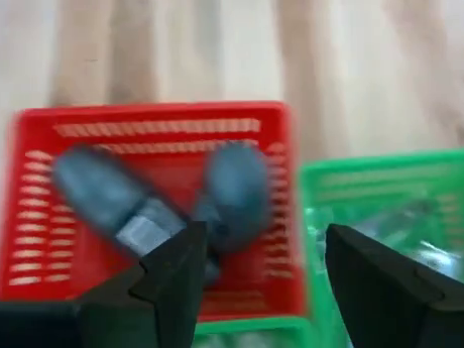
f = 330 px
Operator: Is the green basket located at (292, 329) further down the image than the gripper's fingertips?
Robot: yep
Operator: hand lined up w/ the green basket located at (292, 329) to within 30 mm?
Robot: nope
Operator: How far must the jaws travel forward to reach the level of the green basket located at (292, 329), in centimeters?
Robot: 2.2 cm
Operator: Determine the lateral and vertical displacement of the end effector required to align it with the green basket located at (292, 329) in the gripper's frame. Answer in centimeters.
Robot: right by 1.6 cm, down by 6.4 cm
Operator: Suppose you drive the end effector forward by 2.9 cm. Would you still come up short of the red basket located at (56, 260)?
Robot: yep
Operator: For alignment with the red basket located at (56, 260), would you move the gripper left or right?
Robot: left
